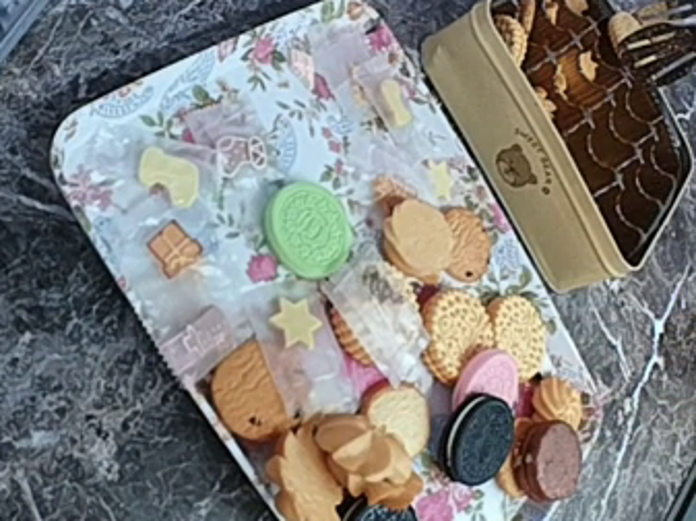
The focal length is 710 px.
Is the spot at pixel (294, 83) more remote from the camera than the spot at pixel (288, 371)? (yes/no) yes
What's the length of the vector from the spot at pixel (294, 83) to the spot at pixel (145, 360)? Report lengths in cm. It comes to 15.7 cm.
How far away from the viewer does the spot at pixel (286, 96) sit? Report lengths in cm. That's 33.7 cm.
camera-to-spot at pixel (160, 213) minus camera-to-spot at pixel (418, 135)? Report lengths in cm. About -10.6 cm.
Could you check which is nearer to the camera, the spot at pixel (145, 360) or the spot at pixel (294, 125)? Should be the spot at pixel (145, 360).
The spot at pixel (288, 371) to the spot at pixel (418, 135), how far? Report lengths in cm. I'd say 16.0 cm.
